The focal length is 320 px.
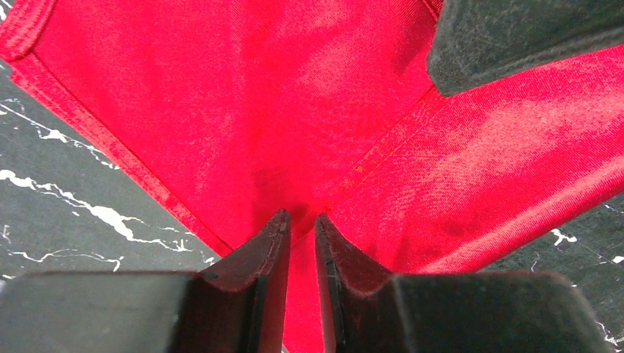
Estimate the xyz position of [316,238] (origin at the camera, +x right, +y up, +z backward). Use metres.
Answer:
(0.004, -0.027, -0.145)

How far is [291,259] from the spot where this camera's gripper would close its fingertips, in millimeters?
39

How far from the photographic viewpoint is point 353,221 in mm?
165

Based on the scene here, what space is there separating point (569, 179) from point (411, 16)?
0.327 ft

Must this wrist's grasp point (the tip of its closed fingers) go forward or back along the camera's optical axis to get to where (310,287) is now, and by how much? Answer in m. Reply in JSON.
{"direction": "forward", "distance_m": 0.034}

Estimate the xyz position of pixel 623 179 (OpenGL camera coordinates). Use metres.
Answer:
(0.135, 0.000, -0.134)

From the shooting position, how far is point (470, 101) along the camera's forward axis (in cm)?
13.7

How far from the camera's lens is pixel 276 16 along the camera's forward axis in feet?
0.424

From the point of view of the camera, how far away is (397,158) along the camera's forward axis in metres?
0.150

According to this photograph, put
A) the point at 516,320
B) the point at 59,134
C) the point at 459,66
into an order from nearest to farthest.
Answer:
the point at 516,320 → the point at 459,66 → the point at 59,134

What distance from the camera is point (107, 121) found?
155 mm

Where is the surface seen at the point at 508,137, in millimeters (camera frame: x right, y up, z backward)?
(90, 19, -140)

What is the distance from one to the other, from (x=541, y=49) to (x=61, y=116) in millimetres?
195

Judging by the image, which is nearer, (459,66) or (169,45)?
(459,66)

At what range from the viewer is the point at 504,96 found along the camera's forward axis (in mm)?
135

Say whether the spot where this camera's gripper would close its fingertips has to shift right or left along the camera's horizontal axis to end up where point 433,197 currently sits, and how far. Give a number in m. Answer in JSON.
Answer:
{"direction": "right", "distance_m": 0.064}

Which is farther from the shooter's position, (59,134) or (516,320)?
(59,134)

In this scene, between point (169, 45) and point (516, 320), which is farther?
point (169, 45)

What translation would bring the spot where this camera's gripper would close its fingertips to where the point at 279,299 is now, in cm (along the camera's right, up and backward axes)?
(-0.7, -2.5, 3.6)

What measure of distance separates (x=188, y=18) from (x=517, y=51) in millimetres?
122

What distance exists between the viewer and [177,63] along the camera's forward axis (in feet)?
0.464

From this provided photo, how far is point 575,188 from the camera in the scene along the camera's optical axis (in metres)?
0.138

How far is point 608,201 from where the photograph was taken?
0.153m

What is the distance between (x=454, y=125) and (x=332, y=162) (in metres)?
0.057

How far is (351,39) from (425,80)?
3.6cm

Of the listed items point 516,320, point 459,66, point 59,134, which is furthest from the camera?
point 59,134

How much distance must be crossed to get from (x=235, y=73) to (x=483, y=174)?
4.83 inches
